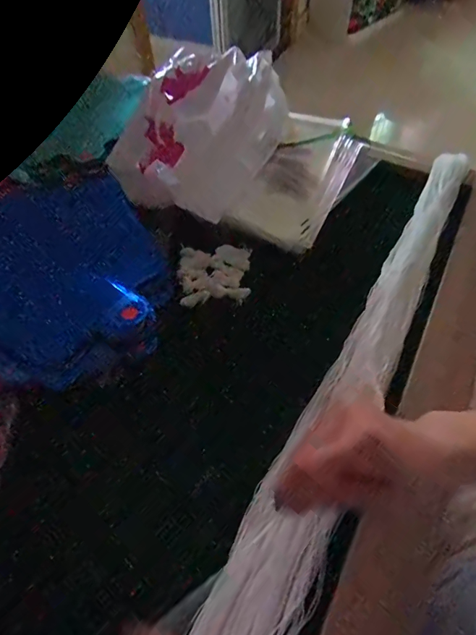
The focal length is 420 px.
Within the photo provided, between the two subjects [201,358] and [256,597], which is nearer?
[256,597]

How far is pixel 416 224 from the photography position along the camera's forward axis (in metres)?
0.452

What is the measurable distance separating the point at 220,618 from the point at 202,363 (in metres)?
0.219

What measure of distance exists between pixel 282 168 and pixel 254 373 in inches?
9.83

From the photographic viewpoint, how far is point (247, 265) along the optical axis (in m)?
0.462

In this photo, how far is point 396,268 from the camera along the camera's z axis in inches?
16.90

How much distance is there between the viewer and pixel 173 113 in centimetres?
48.2

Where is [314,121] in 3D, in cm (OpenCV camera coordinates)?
(10.4, -26.6, 57.2)

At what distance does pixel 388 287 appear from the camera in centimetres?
41.9

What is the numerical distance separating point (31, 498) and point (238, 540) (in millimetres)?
170

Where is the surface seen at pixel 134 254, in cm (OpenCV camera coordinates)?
(-11.4, -6.9, 46.1)

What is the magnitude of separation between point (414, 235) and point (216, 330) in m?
0.231

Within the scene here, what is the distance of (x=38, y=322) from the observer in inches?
15.83

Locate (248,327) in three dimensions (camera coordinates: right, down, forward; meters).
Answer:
(0.011, 0.011, 0.447)

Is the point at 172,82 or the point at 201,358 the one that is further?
the point at 172,82

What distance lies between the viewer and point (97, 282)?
0.431 m

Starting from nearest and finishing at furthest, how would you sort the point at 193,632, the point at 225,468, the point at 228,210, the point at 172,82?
the point at 193,632, the point at 225,468, the point at 228,210, the point at 172,82

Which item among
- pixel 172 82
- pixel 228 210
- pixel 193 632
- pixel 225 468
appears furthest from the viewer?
pixel 172 82

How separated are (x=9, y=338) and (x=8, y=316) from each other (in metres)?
0.024

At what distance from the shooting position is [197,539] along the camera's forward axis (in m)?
0.377

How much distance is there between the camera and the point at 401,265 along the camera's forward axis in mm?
428

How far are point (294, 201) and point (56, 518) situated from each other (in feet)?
1.267
